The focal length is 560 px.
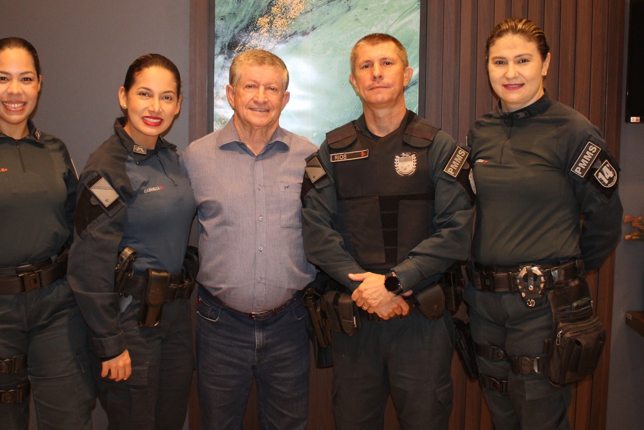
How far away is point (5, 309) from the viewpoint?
2.09 meters

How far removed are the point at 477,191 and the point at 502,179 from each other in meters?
0.11

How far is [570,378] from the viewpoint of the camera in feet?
7.27

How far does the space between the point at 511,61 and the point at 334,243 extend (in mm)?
1016

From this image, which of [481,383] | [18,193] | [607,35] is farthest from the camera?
[607,35]

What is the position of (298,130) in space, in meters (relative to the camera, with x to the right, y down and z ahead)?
(-0.12, -0.43, 2.85)

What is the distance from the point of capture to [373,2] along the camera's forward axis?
2.79 metres

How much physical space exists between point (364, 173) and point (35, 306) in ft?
4.59

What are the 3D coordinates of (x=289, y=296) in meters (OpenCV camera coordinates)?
(-0.14, 0.35, 2.42)

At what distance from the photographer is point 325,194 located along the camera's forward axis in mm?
2339

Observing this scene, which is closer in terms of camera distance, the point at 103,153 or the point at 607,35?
the point at 103,153

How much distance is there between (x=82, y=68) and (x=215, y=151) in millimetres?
941

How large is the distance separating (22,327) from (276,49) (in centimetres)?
169

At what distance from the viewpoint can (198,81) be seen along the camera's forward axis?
9.02ft

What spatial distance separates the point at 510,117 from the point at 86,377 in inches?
79.7

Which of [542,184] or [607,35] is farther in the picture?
[607,35]

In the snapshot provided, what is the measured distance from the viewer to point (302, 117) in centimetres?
285

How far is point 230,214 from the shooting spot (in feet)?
7.64

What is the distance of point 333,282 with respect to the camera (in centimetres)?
246

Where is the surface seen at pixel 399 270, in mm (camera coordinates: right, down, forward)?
(295, 208, 2202)

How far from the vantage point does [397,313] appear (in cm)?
229

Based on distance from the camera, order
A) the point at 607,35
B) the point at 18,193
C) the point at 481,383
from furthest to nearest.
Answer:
the point at 607,35 > the point at 481,383 > the point at 18,193

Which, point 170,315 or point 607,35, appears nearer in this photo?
point 170,315
